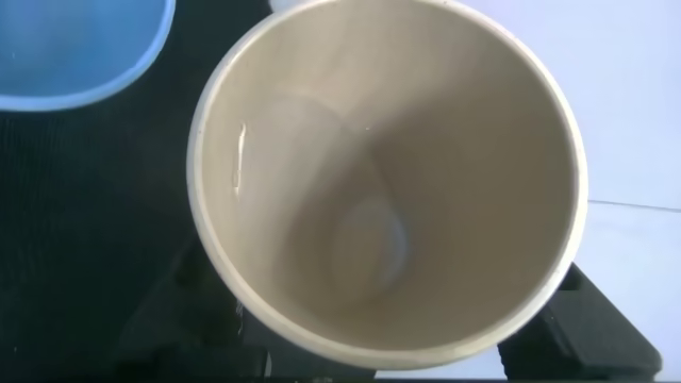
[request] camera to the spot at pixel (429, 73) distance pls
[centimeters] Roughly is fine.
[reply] 10 cm
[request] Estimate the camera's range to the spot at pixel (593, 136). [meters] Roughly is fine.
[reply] 0.31 m
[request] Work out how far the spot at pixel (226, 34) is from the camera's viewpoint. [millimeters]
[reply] 257 mm
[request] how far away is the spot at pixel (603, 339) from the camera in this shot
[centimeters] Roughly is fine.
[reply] 7 cm
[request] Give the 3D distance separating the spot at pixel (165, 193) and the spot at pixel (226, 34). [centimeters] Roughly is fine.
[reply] 13 cm
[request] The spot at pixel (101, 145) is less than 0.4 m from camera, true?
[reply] yes
